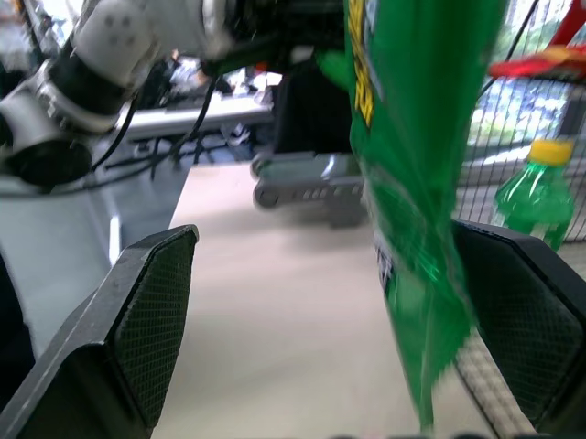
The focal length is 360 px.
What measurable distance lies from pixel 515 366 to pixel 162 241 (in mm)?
78

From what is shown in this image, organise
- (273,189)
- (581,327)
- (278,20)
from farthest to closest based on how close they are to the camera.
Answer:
1. (273,189)
2. (278,20)
3. (581,327)

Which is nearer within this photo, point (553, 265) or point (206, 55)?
point (553, 265)

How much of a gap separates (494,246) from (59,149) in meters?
0.33

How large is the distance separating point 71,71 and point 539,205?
385mm

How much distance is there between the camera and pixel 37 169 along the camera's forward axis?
29.4 cm

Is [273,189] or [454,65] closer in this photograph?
[454,65]

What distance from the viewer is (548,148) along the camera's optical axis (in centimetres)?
29.4

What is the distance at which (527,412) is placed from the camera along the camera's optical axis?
69mm

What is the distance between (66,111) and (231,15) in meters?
0.15

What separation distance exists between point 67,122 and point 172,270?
0.27 metres

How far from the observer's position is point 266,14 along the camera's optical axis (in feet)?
0.78

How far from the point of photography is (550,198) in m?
0.30

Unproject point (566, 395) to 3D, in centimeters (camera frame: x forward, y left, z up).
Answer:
(6.3, -4.9, -3.1)

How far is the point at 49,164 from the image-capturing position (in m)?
0.30

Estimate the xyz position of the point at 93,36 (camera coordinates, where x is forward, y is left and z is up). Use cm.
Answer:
(25.4, 13.8, 13.0)

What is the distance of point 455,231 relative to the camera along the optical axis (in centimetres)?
9.1

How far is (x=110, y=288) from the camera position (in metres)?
0.07

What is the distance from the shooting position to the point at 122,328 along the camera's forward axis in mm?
59

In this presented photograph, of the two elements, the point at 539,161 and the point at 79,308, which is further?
the point at 539,161

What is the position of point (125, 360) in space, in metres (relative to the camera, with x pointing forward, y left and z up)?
(0.060, 0.027, -0.024)

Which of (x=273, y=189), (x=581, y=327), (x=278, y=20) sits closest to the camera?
(x=581, y=327)

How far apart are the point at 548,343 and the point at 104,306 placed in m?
0.08
